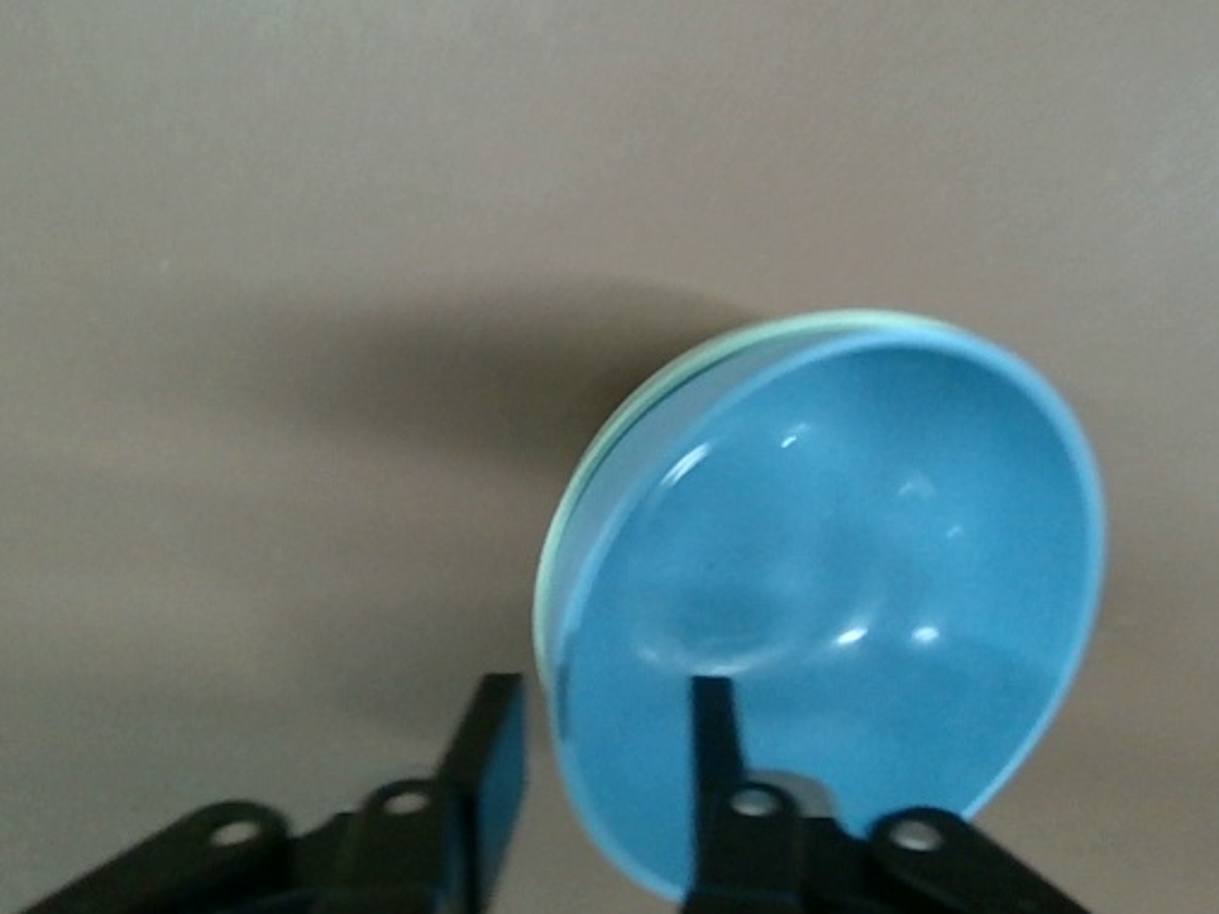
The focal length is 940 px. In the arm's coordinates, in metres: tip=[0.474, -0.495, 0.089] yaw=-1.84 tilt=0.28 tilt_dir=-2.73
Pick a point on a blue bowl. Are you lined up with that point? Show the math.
Blue bowl: pixel (840, 513)
Going straight down, the gripper lands at: (568, 535)
Gap right in the picture ≈ 0.075 m
Gap up in the picture ≈ -0.003 m
Picture right, in the arm's axes = (cos(yaw), sin(yaw)) = (cos(-1.84), sin(-1.84)) = (-0.266, -0.964)
Picture up, in the arm's axes = (-sin(yaw), cos(yaw)) = (0.964, -0.266)
Move = gap right × picture right + gap up × picture up = 0.075 × (-0.266, -0.964) + (-0.003) × (0.964, -0.266) = (-0.023, -0.072) m
Target = tip + move = (0.474, -0.495) + (-0.023, -0.072) = (0.451, -0.567) m
Distance to move = √((-0.023)² + (-0.072)²) = 0.076 m
Lined up (within 0.02 m)? 0.076 ≥ 0.02, so no
